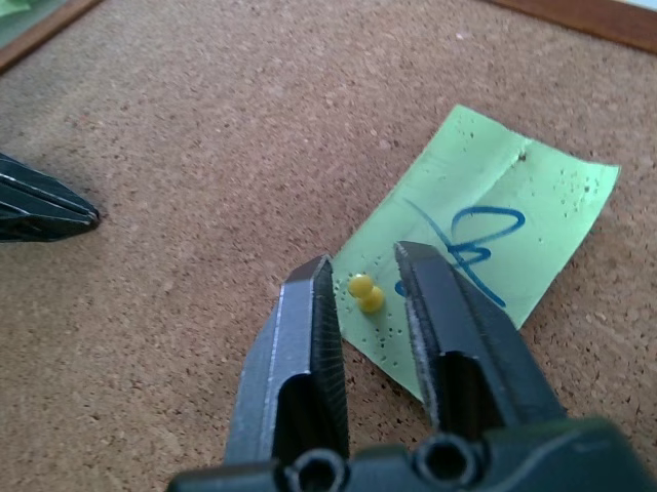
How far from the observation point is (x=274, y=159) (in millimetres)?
147

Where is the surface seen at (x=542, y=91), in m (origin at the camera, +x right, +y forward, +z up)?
(0.075, 0.138, 0.053)

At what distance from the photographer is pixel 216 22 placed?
0.638 ft

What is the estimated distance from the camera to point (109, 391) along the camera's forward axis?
11.9 centimetres

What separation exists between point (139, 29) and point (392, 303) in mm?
194

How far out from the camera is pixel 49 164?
0.171 m

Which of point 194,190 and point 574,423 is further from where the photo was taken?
point 194,190

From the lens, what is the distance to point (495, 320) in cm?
7.0

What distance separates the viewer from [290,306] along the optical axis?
0.078 m

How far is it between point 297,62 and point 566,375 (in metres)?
0.148

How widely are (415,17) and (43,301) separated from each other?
0.180 m

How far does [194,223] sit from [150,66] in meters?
0.097

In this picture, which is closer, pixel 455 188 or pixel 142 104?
pixel 455 188

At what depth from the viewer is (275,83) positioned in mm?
165

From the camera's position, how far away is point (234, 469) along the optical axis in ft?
0.174

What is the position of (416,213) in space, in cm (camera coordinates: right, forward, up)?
(2.8, 12.5, 1.0)

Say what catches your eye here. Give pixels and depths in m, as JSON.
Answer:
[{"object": "yellow pushpin", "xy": [365, 292], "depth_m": 0.109}, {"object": "green note", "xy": [476, 240], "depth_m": 0.116}]

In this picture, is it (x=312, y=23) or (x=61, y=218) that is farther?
(x=312, y=23)
